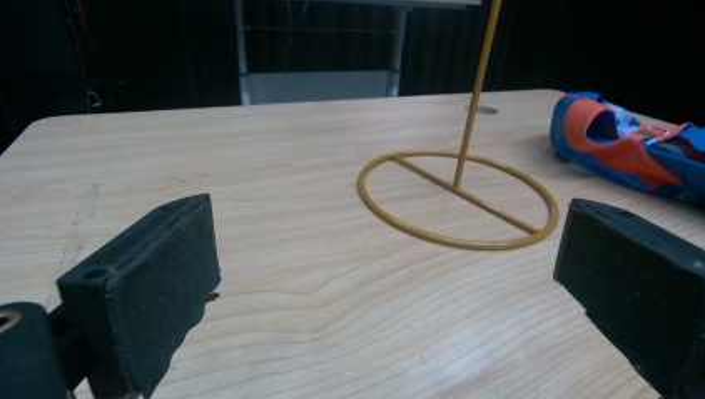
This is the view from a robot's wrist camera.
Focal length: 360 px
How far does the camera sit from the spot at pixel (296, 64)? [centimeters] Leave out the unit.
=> 188.0
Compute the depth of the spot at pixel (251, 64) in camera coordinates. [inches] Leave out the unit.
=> 69.5
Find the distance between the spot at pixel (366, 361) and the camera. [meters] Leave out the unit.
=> 0.160
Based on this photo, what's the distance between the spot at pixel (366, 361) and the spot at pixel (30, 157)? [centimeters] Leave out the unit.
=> 34.5
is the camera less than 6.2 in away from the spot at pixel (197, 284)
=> Yes
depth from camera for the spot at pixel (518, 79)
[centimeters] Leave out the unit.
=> 147.1
